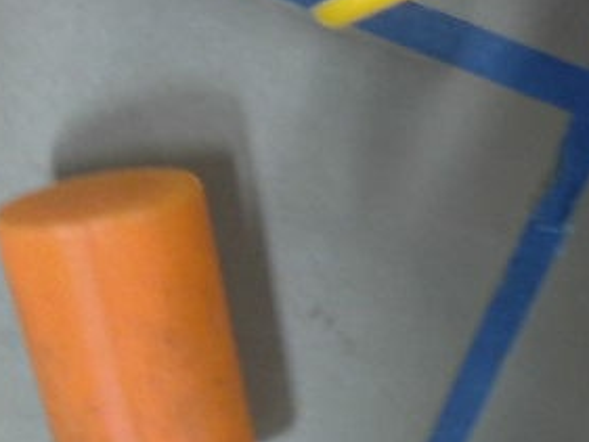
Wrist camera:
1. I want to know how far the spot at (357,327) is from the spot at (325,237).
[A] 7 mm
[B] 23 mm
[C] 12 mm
B
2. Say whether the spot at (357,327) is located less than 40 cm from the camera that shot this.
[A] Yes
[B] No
A
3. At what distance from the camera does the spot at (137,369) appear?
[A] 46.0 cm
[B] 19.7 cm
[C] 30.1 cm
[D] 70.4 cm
B
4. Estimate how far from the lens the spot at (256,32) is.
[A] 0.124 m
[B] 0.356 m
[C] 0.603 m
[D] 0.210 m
D
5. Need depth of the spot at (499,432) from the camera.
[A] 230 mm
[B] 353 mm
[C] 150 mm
A
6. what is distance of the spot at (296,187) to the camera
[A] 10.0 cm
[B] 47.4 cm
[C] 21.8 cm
C
